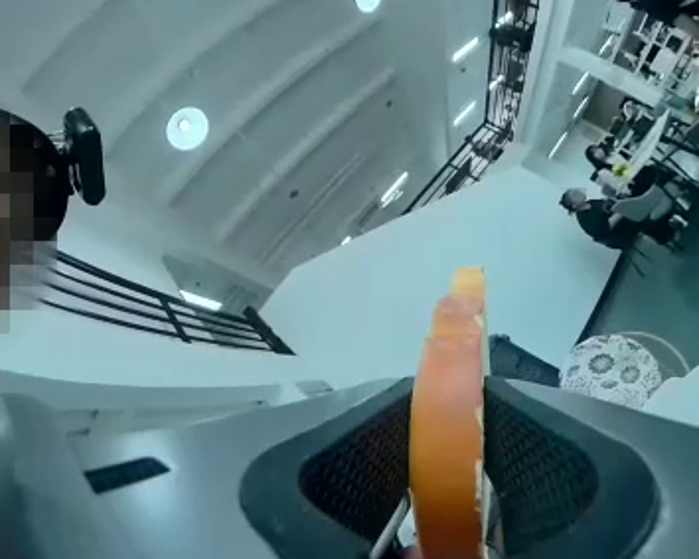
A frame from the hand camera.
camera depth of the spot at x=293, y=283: 416 centimetres.
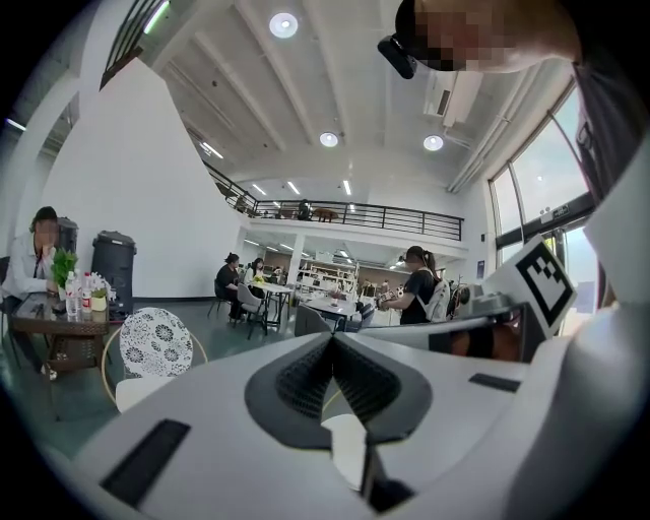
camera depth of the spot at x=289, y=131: 430 centimetres.
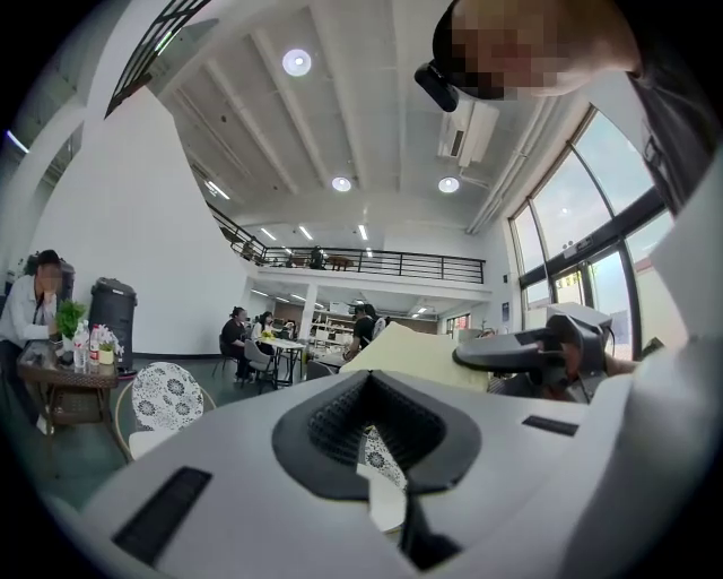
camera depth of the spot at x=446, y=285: 457 centimetres.
